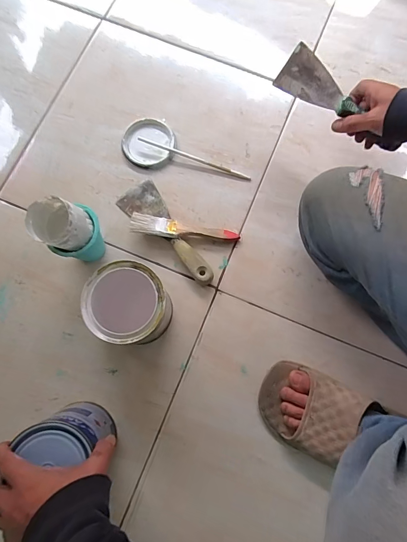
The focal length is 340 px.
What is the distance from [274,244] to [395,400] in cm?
29.5

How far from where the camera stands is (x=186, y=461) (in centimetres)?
48.5

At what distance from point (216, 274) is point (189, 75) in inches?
14.77

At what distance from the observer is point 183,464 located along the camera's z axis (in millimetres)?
484

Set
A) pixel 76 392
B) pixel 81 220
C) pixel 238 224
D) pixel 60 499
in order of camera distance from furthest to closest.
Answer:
pixel 238 224
pixel 76 392
pixel 81 220
pixel 60 499

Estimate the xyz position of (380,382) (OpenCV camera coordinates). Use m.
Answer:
(0.268, 0.168, 0.514)

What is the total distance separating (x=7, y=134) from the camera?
0.60 metres

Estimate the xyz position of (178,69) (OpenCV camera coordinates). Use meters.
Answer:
(-0.046, -0.376, 0.623)

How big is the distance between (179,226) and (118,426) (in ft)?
1.01

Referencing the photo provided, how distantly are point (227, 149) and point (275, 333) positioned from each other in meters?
0.32

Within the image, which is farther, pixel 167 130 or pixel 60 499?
pixel 167 130

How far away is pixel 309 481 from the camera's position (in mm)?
483

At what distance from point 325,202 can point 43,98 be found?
54.1cm

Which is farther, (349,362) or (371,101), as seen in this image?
(349,362)

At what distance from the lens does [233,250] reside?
0.55m

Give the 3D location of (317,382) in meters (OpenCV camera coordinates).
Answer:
(0.156, 0.153, 0.468)

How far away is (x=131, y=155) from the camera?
0.58 metres

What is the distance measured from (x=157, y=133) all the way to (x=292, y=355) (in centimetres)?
43.5

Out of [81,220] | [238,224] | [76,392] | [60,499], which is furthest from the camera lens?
[238,224]

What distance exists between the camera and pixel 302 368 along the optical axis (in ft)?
1.65

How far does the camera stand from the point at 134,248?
55.2 centimetres

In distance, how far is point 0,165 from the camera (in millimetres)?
582

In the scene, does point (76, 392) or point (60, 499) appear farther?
point (76, 392)
